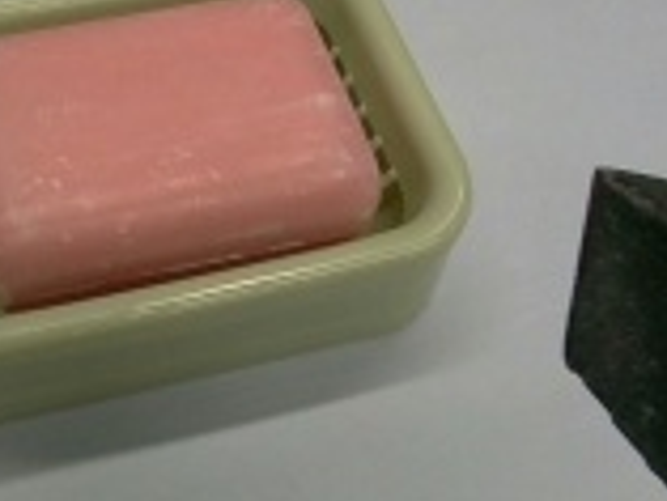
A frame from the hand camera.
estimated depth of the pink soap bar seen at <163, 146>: 6.5 in
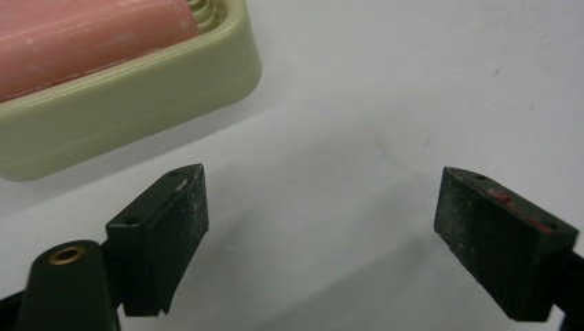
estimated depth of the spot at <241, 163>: 4.8 in
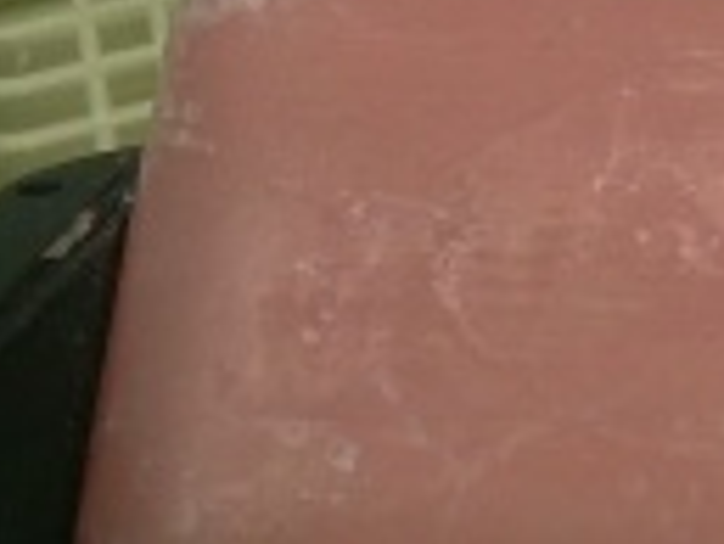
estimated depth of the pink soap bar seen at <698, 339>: 2.9 in
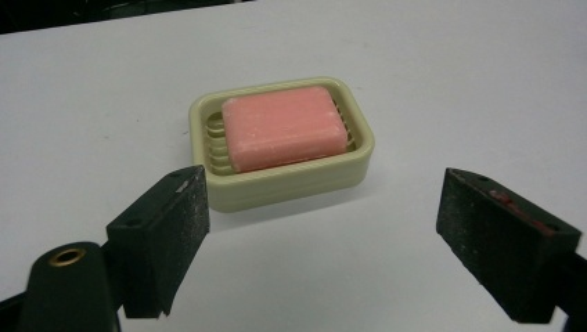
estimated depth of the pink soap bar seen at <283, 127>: 7.5 in
